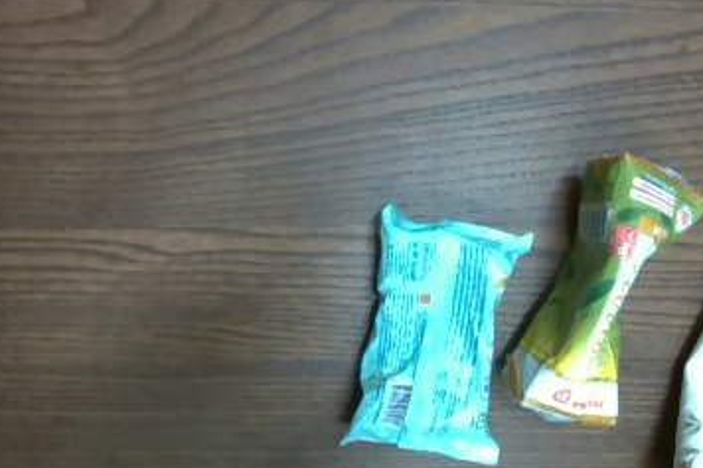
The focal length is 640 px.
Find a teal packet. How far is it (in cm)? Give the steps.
Pixel: (449, 261)
Edges: (420, 448), (459, 224)
Size in the image = √((459 - 420)² + (448 - 224)²) = 227 px
Real size ≈ 11.9 cm
Depth = focal length · real size / size in the image = 640 · 11.9 / 227 = 33.6 cm
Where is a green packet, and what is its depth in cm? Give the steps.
Pixel: (642, 204)
Edges: (549, 416), (656, 166)
Size in the image = √((656 - 549)² + (416 - 166)²) = 272 px
Real size ≈ 12.9 cm
Depth = focal length · real size / size in the image = 640 · 12.9 / 272 = 30.4 cm
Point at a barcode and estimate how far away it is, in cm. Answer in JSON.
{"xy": [401, 391], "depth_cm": 33.1}
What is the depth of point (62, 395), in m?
0.345
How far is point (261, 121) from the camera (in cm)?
34.4
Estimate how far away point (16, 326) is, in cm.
34.1
